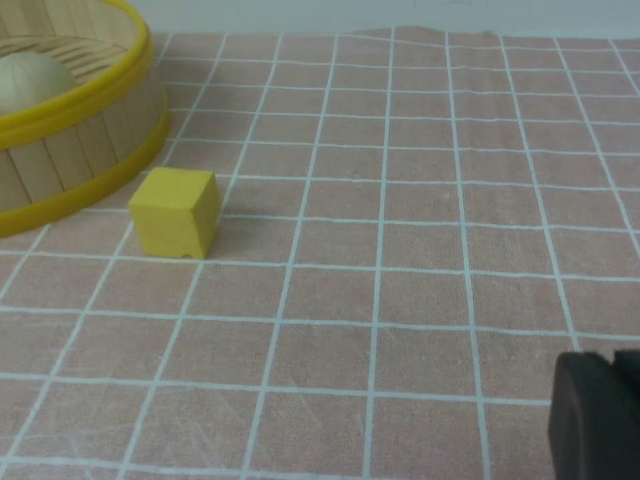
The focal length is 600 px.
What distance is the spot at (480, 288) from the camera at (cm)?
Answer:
31.3 cm from the camera.
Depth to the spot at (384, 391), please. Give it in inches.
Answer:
I'd say 10.6 in.
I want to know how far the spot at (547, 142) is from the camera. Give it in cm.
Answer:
Maybe 41.4 cm.
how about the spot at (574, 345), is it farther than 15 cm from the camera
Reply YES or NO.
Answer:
YES
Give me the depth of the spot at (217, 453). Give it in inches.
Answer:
Roughly 9.9 in from the viewpoint.
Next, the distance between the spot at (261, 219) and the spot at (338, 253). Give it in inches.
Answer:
Straight line: 2.2 in.
